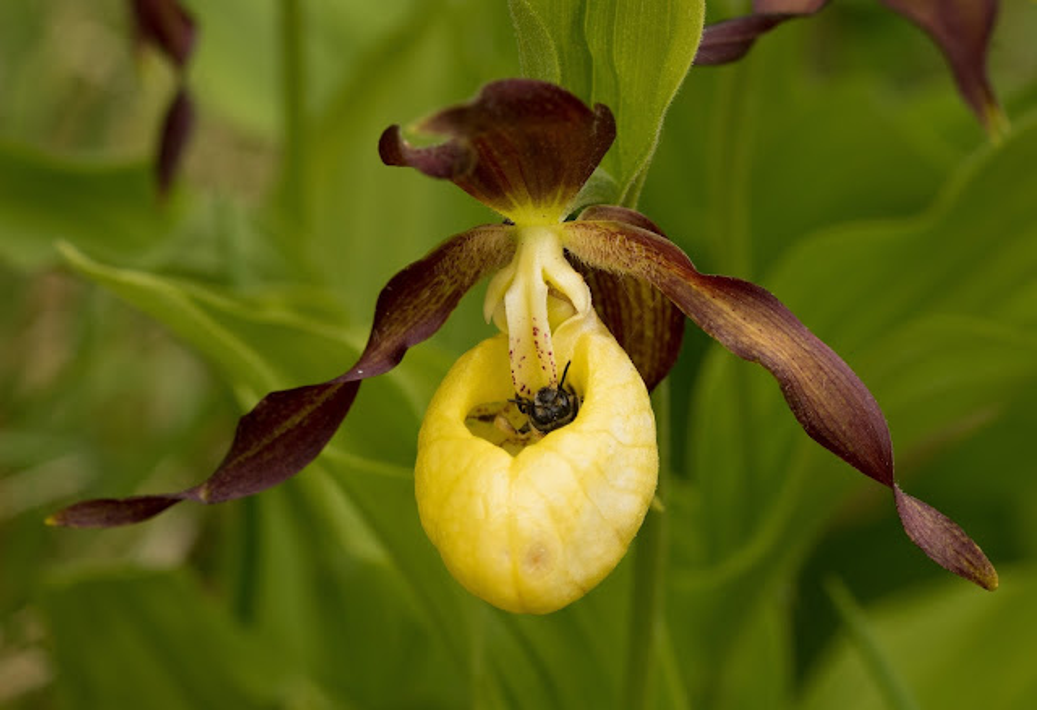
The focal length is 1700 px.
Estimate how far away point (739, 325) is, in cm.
18.3
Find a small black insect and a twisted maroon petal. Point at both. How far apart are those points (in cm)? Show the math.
Small black insect: pixel (550, 406), depth ≈ 19.0 cm
Twisted maroon petal: pixel (329, 401), depth ≈ 19.2 cm
Offset across the image ≈ 2.5 cm
Depth offset = 19.2 - 19.0 = 0.2 cm
Distance = sqrt(offset across the image^2 + depth offset^2) = sqrt(2.5^2 + 0.2^2) = 2.5 cm
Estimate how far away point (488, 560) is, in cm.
17.0
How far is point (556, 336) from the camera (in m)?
0.192
